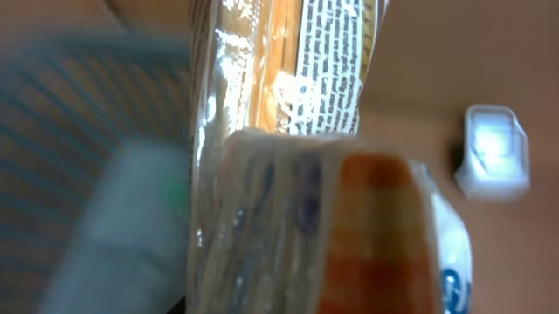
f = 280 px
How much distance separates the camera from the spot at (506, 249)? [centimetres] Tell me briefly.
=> The camera sees the spot at (506, 249) at a depth of 48.0 centimetres.
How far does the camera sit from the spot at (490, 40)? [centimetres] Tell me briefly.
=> The spot at (490, 40) has a depth from the camera of 44.5 centimetres.
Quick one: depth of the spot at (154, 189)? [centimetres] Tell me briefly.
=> The spot at (154, 189) is at a depth of 50.8 centimetres.
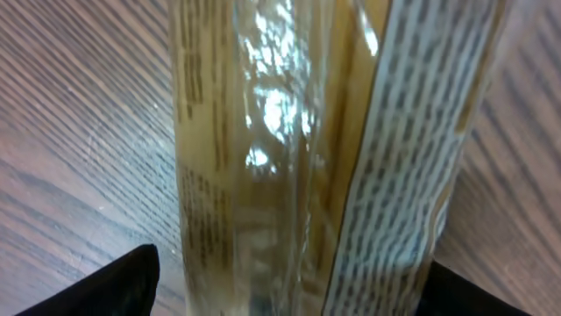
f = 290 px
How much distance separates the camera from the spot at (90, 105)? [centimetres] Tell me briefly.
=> The camera sees the spot at (90, 105) at a depth of 9.7 centimetres.
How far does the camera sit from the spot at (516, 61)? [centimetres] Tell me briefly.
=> The spot at (516, 61) has a depth from the camera of 7.3 centimetres.
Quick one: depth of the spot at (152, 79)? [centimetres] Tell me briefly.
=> The spot at (152, 79) is at a depth of 9.0 centimetres.
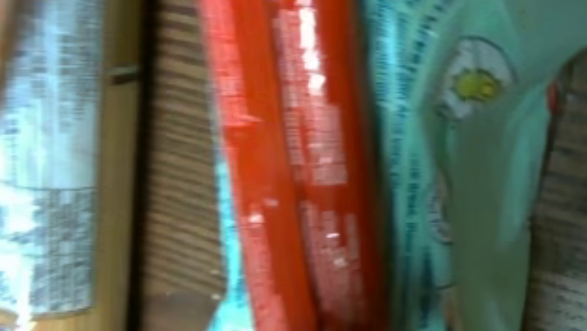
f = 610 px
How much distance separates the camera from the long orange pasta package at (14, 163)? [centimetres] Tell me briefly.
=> The camera sees the long orange pasta package at (14, 163) at a depth of 14.0 centimetres.
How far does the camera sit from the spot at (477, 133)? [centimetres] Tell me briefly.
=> The spot at (477, 133) has a depth from the camera of 8.5 centimetres.
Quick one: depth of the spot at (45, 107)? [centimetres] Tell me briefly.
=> The spot at (45, 107) is at a depth of 13.6 centimetres.
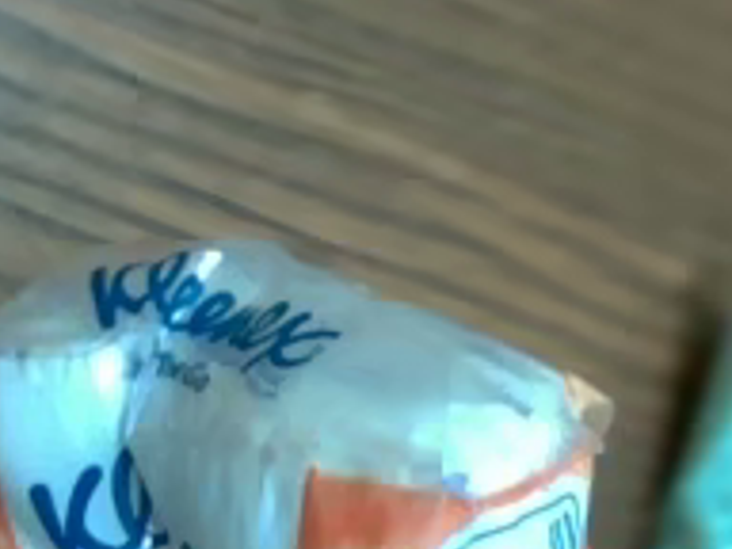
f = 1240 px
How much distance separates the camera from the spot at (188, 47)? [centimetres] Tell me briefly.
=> The camera sees the spot at (188, 47) at a depth of 20.1 centimetres.
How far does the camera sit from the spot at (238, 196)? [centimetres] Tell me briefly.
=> The spot at (238, 196) has a depth from the camera of 20.6 centimetres.
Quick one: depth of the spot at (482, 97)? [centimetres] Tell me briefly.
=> The spot at (482, 97) is at a depth of 23.4 centimetres.
